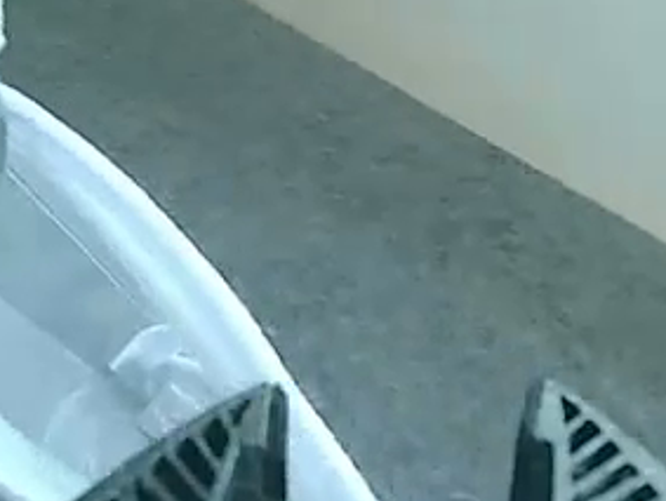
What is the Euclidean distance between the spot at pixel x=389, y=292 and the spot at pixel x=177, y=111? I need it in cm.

15.6 cm

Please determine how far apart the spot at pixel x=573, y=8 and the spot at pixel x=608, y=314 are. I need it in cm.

Close to 15.2 cm.

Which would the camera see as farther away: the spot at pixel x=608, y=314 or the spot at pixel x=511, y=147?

The spot at pixel x=511, y=147 sits farther back.

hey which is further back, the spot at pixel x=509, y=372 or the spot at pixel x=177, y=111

The spot at pixel x=177, y=111 sits farther back.

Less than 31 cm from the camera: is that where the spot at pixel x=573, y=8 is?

No.

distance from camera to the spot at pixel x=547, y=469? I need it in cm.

It's about 11.5 cm away.

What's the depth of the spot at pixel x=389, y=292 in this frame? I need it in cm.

Close to 45.9 cm.

